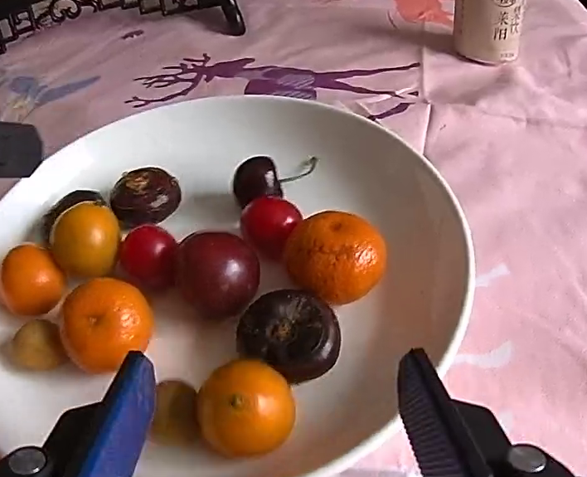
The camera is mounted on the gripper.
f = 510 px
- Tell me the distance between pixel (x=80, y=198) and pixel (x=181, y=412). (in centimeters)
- Somewhere around 14cm.
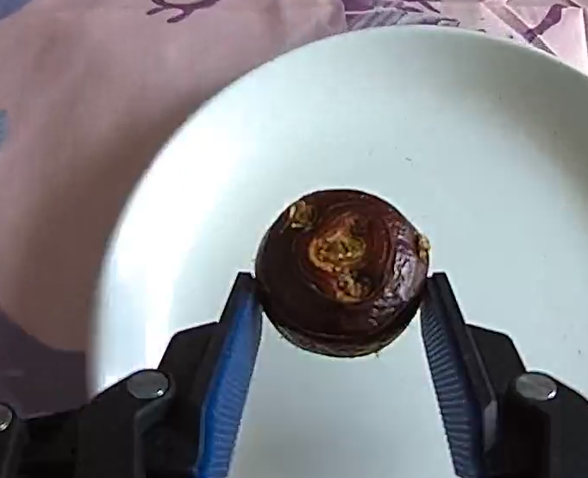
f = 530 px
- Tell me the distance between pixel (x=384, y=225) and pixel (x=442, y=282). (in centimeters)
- Somewhere around 2cm.
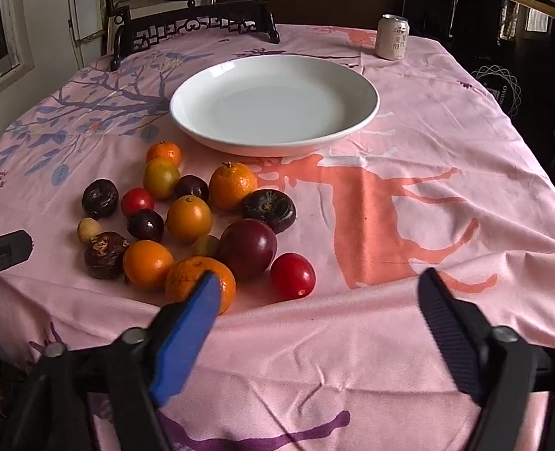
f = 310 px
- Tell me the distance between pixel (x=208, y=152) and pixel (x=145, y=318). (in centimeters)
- Somewhere around 20cm.
